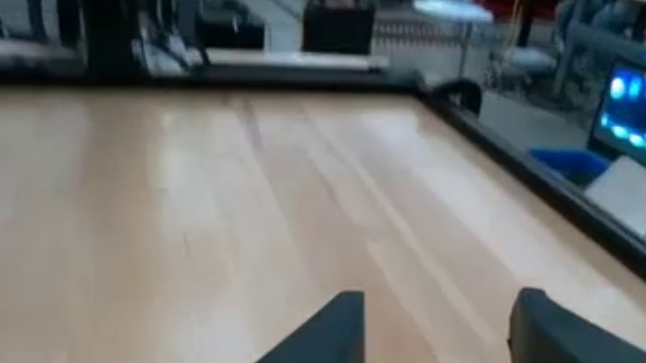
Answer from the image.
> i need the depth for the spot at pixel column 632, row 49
Approximately 3.141 m.
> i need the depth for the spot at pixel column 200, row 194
Approximately 0.486 m.
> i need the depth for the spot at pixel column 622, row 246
Approximately 0.446 m.
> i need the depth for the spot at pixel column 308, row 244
Approximately 0.427 m.
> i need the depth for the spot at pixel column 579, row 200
Approximately 0.506 m.
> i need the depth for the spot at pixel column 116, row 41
Approximately 0.692 m.
